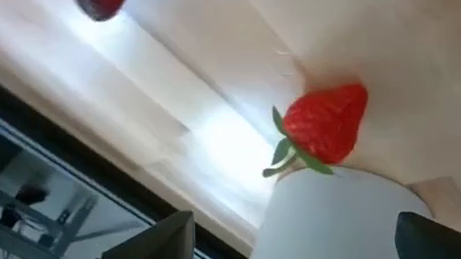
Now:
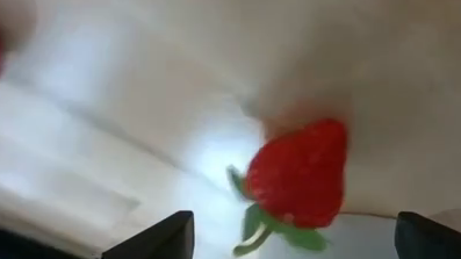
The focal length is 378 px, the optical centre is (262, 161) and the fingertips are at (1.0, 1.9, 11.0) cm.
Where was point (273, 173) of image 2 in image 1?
[306, 116]
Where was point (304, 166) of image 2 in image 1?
[331, 115]
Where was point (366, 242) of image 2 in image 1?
[363, 193]
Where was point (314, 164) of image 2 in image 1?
[339, 114]
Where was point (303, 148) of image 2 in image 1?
[333, 101]
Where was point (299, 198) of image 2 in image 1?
[322, 137]
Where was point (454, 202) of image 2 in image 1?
[437, 171]
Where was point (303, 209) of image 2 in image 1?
[324, 146]
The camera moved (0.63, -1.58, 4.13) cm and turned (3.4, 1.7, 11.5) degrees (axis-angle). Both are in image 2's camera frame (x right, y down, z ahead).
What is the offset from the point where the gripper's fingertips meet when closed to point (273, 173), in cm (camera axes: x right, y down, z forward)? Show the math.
Match in image 1: (306, 116)
Lens distortion: small
Corrected for the turn = (306, 116) rotated by (-3.4, -1.7, -11.5) degrees = (287, 132)
Disparity in y = 132 - 173 = -41 px
Pixels from centre = 132 - 161 = -29 px
Depth = (focal length × move down - pixels from centre × move ahead) / disparity = (378 × (-1.58) - (-29) × 4.13) / (-41) = (-597.24 - (-119.77)) / (-41) = -477.47 / (-41) = 11.6 cm
Right of the camera = (x - centre x) × depth / focal length = (273 - 262) × 11.6 / 378 = 0.3 cm
Down from the camera = (y - centre y) × depth / focal length = (173 - 161) × 11.6 / 378 = 0.4 cm
From the fingertips = (right, down, depth) - fingertips = (0.3, 0.4, 11.6) - (1.0, 1.9, 11.0) = (-0.7, -1.5, 0.6) cm
Between the fingers? maybe
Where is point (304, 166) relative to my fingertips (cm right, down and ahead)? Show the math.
Match in image 1: (331, 115)
Lens distortion: small
Corrected for the turn = (331, 115) rotated by (-3.4, -1.7, -11.5) degrees = (311, 126)
Disparity in y = 126 - 166 = -40 px
Pixels from centre = 126 - 161 = -35 px
Depth = (focal length × move down - pixels from centre × move ahead) / disparity = (378 × (-1.58) - (-35) × 4.13) / (-40) = (-597.24 - (-144.55)) / (-40) = -452.69 / (-40) = 11.3 cm
Right of the camera = (x - centre x) × depth / focal length = (304 - 262) × 11.3 / 378 = 1.3 cm
Down from the camera = (y - centre y) × depth / focal length = (166 - 161) × 11.3 / 378 = 0.1 cm
From the fingertips = (right, down, depth) - fingertips = (1.3, 0.1, 11.3) - (1.0, 1.9, 11.0) = (0.3, -1.8, 0.3) cm
Between the fingers? maybe
